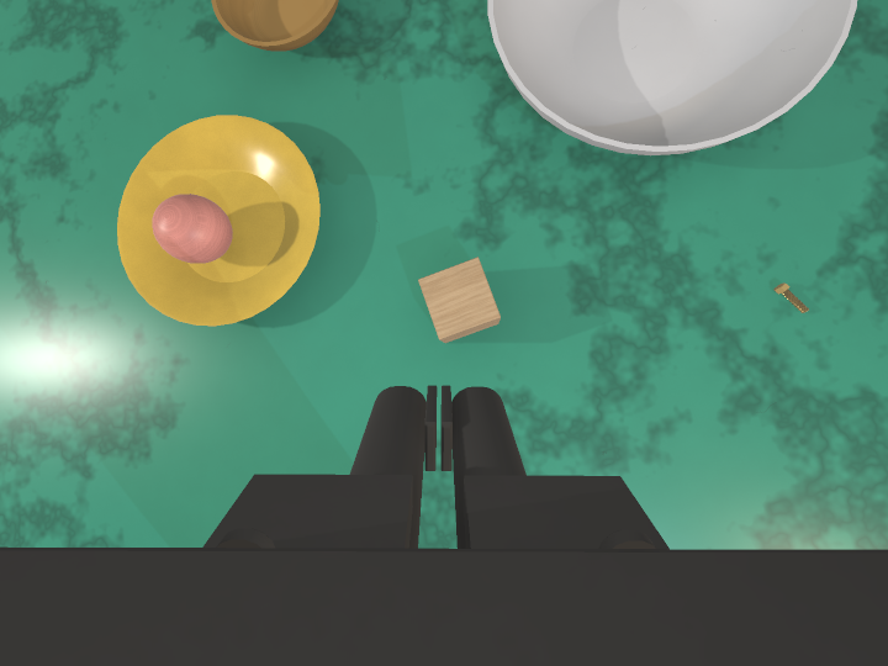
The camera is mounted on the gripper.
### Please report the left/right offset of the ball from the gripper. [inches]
5.7 left

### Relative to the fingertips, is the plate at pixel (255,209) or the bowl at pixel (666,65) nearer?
plate

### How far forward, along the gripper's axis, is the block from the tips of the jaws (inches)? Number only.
4.8

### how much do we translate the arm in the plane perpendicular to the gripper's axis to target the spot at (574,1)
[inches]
3.5 right, 7.0 up

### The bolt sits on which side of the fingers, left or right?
right

